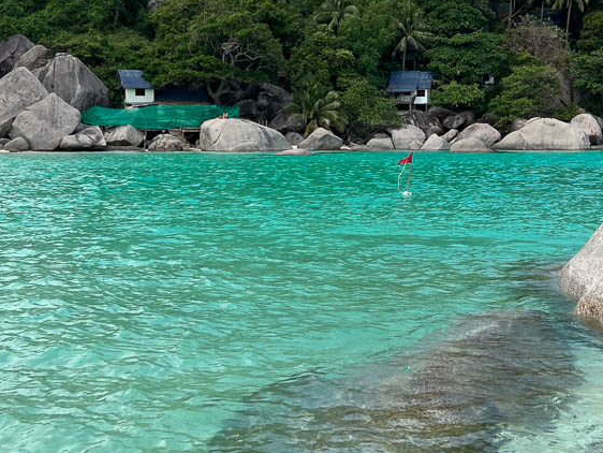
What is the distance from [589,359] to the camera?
748 cm

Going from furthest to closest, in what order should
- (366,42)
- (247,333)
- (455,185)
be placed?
(366,42) → (455,185) → (247,333)

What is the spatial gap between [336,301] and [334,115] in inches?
1594

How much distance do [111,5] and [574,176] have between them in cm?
4389

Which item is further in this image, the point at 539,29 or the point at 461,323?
the point at 539,29

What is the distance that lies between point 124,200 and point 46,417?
14.7m

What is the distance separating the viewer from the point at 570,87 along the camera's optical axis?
5337cm

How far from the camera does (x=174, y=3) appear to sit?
52.5 metres

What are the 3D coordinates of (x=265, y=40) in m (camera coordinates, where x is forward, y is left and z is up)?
(49.51, 2.58, 13.32)

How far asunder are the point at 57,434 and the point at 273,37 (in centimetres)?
4730

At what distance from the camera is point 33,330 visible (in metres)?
8.28

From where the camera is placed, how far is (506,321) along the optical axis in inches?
341

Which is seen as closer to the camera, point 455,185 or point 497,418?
point 497,418

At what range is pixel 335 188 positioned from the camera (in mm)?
23722

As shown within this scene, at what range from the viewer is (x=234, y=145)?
146 feet

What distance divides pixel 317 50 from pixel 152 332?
1779 inches

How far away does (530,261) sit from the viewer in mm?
12244

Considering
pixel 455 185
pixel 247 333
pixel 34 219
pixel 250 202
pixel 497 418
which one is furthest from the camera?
pixel 455 185

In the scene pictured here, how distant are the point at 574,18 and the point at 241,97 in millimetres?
29996

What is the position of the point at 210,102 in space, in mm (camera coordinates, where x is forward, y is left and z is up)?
(51836, 6737, 9237)

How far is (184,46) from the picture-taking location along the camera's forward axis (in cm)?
4930

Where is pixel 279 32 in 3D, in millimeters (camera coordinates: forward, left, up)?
(53501, 1714, 14988)

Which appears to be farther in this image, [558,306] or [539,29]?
[539,29]
